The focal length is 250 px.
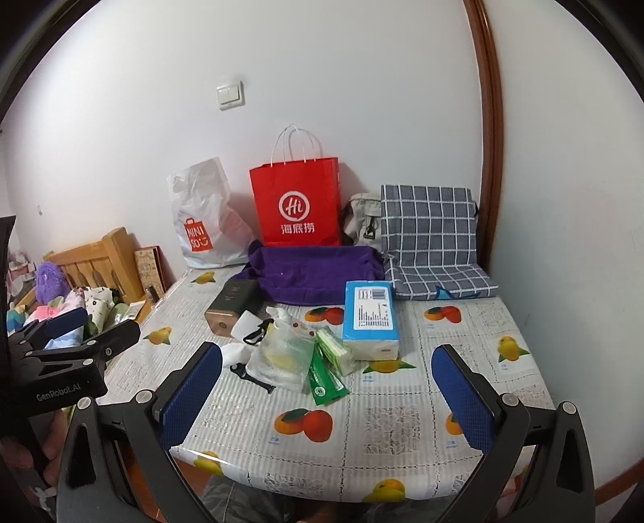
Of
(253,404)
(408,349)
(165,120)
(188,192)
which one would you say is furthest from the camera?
(165,120)

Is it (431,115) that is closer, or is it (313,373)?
(313,373)

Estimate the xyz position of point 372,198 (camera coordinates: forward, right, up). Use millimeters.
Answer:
(634, 120, 202)

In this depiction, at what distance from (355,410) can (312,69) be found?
84.0 centimetres

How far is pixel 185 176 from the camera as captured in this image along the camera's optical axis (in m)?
0.535

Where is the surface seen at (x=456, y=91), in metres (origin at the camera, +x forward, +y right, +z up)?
(0.529, 0.398, 0.563)

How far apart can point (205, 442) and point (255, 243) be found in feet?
1.867

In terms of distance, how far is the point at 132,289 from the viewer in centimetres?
89.0

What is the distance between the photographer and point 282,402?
344mm

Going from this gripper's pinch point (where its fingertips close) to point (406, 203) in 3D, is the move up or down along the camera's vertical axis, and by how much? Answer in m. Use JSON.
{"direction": "up", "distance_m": 0.212}

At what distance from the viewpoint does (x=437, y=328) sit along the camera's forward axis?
0.445 metres

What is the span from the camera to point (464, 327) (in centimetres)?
43.6

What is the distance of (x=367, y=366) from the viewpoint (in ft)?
1.286

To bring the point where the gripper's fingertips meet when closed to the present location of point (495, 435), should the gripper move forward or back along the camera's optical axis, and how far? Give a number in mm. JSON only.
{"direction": "back", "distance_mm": 77}

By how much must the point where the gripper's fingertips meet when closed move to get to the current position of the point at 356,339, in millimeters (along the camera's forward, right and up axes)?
(247, 44, -66)

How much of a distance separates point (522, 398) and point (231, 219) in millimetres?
790

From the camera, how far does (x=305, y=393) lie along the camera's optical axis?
356 mm

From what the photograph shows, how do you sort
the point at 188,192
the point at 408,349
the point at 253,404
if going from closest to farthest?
the point at 253,404, the point at 408,349, the point at 188,192

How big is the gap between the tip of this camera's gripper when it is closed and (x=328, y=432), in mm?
249

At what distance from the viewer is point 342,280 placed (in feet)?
1.974

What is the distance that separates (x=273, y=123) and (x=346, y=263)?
18.93 inches

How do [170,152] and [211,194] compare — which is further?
[170,152]

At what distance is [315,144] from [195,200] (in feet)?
1.258

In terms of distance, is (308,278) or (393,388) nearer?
(393,388)

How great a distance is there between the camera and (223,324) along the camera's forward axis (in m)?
0.452

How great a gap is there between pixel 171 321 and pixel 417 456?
584mm

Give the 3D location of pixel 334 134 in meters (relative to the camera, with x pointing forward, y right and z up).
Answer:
(0.654, 0.022, 0.413)
